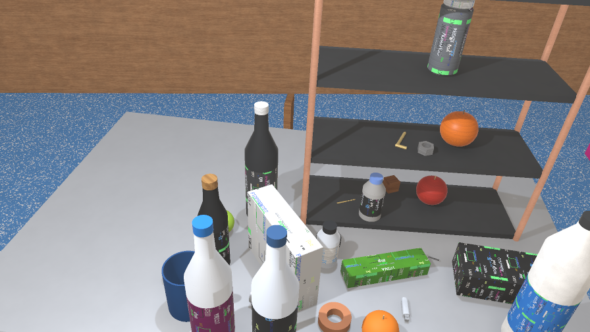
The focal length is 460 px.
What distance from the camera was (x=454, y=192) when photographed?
1.21 m

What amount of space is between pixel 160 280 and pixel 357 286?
0.41 meters

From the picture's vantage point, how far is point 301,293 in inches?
34.38

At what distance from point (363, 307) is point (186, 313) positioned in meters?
0.35

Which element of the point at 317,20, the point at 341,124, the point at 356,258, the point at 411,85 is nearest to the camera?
the point at 317,20

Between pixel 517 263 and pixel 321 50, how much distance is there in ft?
2.01

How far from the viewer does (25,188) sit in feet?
8.02

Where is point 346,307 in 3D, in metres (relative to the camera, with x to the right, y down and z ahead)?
(0.100, 0.277, 0.895)

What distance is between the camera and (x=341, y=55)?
0.99 m

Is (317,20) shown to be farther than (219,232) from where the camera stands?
No

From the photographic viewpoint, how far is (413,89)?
0.89 meters

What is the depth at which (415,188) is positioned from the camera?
1.22 meters

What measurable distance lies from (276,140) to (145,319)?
0.69 m

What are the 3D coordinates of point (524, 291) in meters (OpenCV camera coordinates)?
(0.404, 0.221, 0.805)

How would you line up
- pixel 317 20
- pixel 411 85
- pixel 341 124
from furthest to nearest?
pixel 341 124, pixel 411 85, pixel 317 20

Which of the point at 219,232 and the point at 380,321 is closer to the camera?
the point at 380,321

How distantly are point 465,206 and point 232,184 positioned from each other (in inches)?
23.92

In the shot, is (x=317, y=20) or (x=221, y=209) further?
(x=221, y=209)

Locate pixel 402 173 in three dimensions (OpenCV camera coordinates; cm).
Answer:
(30.5, 2.1, 129.5)

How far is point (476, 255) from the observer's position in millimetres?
964

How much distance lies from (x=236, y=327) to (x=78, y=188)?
1.975 ft

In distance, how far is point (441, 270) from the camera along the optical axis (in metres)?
1.01

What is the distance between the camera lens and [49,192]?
243.0 cm
